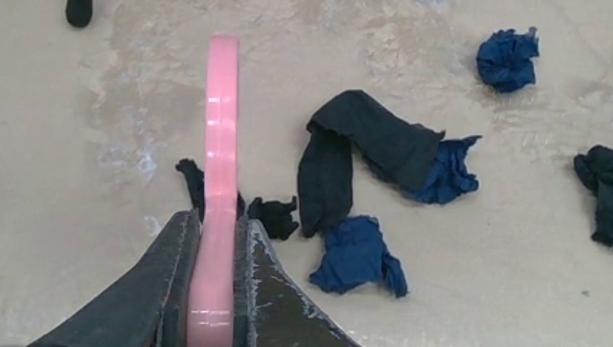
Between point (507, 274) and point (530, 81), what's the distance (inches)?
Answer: That's roughly 5.4 in.
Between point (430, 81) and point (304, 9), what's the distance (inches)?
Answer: That's roughly 4.3 in.
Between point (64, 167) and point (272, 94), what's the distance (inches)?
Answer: That's roughly 6.0 in.
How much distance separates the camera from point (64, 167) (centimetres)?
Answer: Looks like 40.8 cm.
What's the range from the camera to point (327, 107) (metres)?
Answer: 0.419 m from the camera.
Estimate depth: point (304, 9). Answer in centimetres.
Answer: Somewhere near 47.1 cm.
